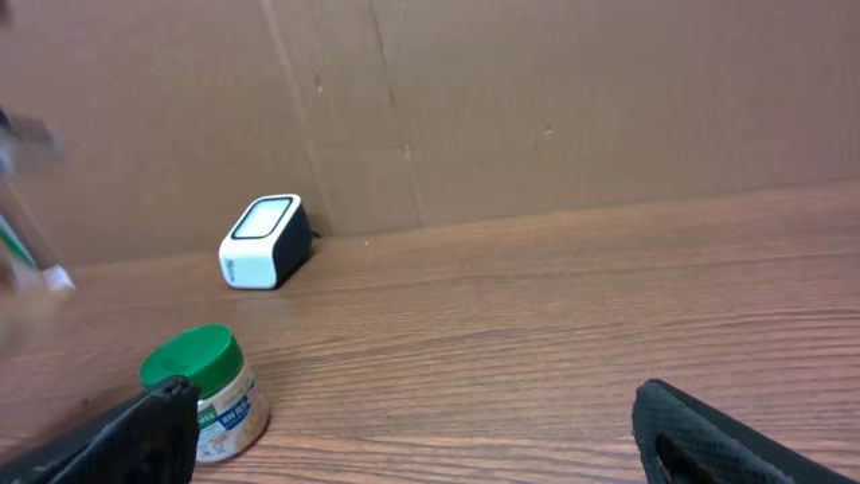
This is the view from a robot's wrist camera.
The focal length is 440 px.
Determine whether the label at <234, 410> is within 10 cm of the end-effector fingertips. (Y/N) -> N.
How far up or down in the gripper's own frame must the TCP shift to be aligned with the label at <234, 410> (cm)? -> Down 17.6 cm.
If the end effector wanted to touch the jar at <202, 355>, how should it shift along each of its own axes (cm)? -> Left 16.3 cm / down 13.5 cm / forward 17.7 cm.
